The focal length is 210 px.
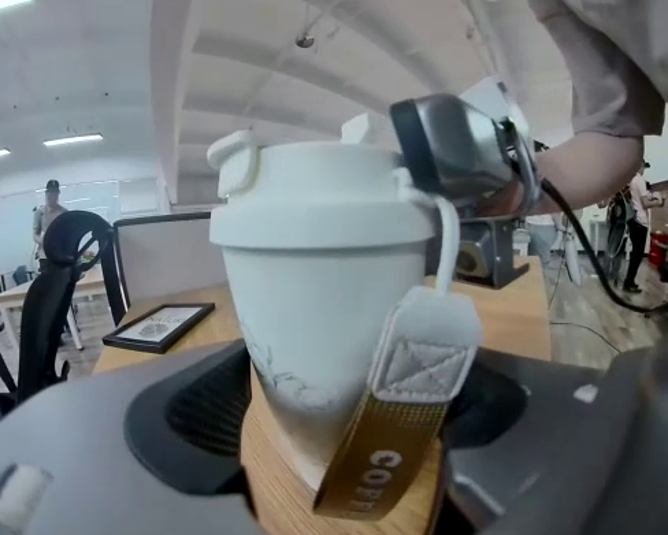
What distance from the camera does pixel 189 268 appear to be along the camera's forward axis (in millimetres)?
613

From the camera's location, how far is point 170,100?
47.23 inches

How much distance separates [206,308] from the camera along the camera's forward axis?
1.429 feet

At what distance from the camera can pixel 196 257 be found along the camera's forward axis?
2.044ft

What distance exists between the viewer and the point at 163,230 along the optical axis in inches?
21.44

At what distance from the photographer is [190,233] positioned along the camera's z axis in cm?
60.1

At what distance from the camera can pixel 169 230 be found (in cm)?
55.6

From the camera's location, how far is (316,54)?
2.383 m

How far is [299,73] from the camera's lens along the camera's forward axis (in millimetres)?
2754
